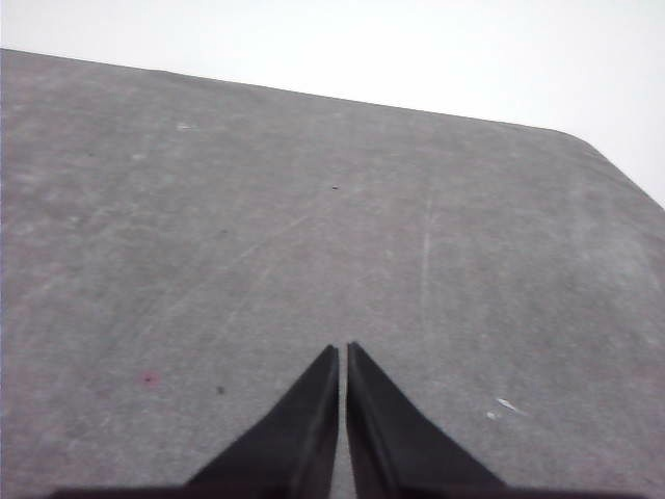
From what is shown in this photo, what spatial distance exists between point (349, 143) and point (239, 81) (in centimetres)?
23.3

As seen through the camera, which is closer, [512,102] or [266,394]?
[266,394]

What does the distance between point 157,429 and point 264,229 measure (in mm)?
186

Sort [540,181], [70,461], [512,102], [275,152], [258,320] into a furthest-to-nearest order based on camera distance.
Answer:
[512,102]
[540,181]
[275,152]
[258,320]
[70,461]

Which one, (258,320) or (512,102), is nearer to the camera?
(258,320)

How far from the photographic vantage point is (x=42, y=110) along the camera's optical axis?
498mm

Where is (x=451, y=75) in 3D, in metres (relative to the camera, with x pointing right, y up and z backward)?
(0.158, 0.248, -0.678)

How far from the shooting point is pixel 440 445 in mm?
77

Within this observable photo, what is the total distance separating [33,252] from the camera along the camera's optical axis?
311 mm

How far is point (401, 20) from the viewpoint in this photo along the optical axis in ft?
2.094

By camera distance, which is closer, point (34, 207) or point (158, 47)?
point (34, 207)

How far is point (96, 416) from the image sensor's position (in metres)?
0.223

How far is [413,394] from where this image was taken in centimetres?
26.1

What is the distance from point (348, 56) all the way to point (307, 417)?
0.650m

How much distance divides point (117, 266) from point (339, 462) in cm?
19.3

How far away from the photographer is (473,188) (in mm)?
501

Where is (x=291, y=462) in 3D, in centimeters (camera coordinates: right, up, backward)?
(-0.8, -3.3, -7.2)

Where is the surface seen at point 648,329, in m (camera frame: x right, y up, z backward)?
(0.224, -0.059, -0.344)

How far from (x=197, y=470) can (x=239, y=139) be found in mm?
379

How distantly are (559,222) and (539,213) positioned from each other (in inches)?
0.83

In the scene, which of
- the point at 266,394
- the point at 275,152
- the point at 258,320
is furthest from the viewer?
the point at 275,152

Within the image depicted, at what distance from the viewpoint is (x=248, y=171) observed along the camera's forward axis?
1.498 feet

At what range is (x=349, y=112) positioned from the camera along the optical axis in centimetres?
65.1
